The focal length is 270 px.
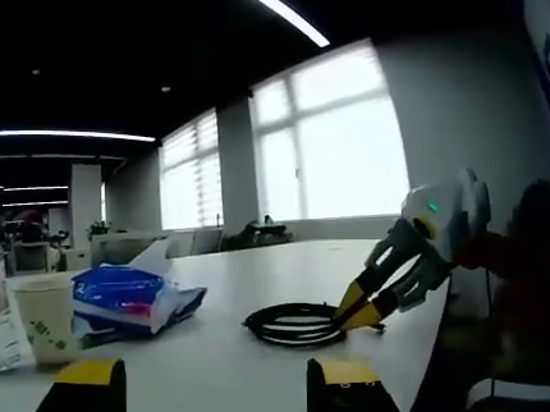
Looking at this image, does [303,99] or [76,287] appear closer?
[76,287]

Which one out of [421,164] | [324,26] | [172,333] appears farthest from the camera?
[324,26]

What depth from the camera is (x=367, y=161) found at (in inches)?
99.68

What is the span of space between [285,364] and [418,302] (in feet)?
0.49

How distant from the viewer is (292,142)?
3.13 m

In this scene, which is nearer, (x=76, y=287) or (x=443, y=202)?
(x=443, y=202)

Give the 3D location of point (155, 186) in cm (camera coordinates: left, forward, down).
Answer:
(228.4, 486.6, -41.6)

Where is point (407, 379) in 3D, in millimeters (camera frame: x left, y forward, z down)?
(-119, 173, 137)

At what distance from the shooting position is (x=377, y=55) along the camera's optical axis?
2396mm

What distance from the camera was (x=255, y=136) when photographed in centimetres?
346.2

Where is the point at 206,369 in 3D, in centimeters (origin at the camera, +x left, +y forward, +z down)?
(5.9, 21.5, 15.3)

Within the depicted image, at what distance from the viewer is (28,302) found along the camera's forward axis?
163 mm

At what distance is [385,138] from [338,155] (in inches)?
21.60

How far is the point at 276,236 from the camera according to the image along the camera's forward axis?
2844 mm

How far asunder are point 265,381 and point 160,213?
4.99 meters

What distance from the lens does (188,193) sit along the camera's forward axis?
14.159 ft

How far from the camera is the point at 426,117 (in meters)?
2.09

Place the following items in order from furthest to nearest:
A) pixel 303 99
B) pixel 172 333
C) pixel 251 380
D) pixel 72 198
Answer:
pixel 72 198 > pixel 303 99 > pixel 172 333 > pixel 251 380

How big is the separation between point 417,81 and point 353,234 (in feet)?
5.40

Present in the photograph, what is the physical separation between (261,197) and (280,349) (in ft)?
10.20

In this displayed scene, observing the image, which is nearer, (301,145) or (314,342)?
(314,342)

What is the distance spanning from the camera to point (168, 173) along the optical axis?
4.79m

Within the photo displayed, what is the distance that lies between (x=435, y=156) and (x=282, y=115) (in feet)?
6.19
